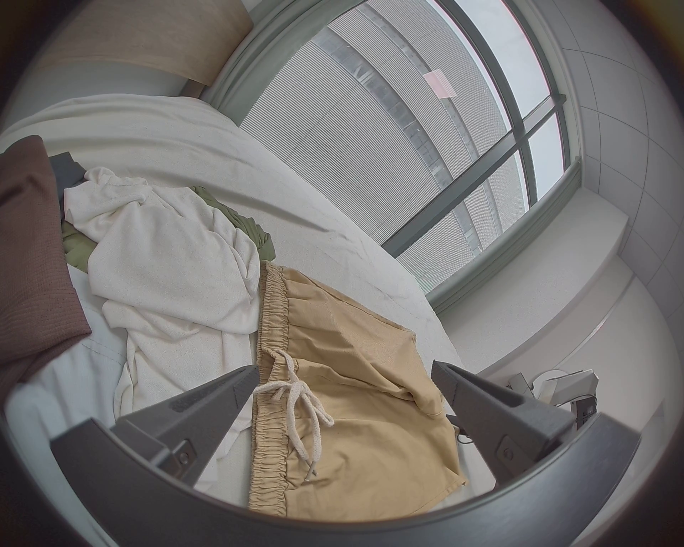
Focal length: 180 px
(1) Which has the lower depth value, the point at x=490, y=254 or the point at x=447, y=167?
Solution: Measured from the camera, the closer of the point at x=490, y=254 and the point at x=447, y=167 is the point at x=447, y=167.
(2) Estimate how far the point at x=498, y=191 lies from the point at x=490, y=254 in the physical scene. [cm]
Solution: The straight-line distance between the point at x=490, y=254 and the point at x=498, y=191 is 60.0 centimetres.
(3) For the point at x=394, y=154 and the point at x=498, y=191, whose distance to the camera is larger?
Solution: Between the point at x=498, y=191 and the point at x=394, y=154, the one that lies farther from the camera is the point at x=498, y=191.
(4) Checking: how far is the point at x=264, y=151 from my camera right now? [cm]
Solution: The z-distance from the camera to the point at x=264, y=151 is 71.3 centimetres.
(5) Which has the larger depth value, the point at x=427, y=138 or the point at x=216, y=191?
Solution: Of the point at x=427, y=138 and the point at x=216, y=191, the camera is farther from the point at x=427, y=138.
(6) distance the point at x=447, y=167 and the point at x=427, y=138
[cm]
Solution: Between the point at x=447, y=167 and the point at x=427, y=138, the distance is 29.6 centimetres.
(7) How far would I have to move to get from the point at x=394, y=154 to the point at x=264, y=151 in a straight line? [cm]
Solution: The point at x=394, y=154 and the point at x=264, y=151 are 80.6 centimetres apart.
